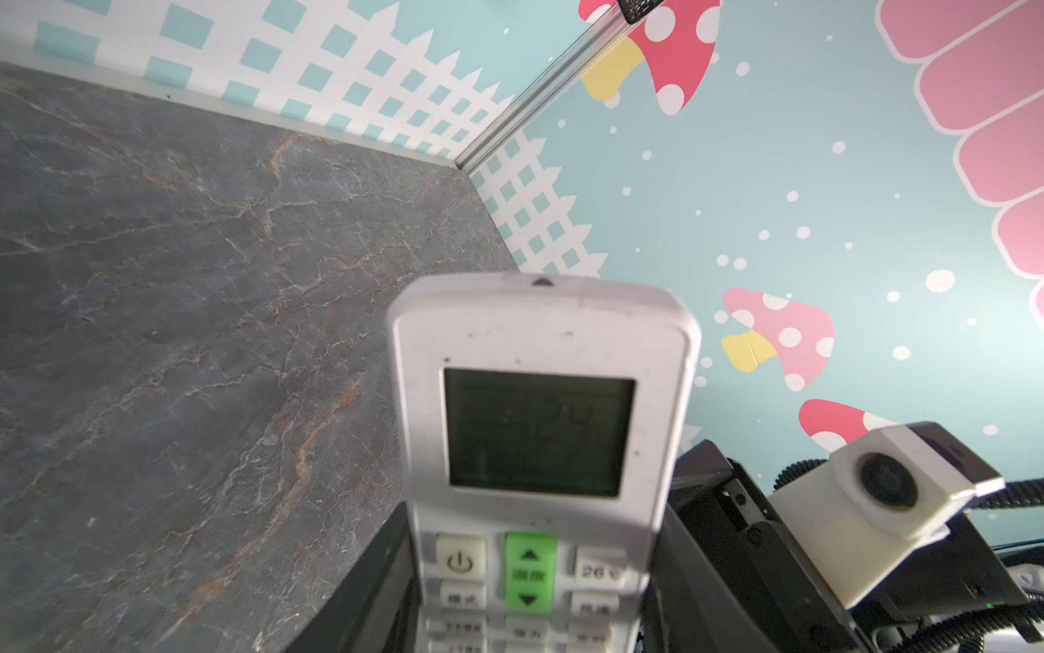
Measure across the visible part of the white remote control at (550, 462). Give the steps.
Physical size ≈ 5.2 cm
Endpoints: (403, 462), (673, 462)
Size in pixels = 673 - 403 = 270 px
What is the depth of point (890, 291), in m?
0.55
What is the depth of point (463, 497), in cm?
7.3
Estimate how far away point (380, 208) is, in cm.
46.4
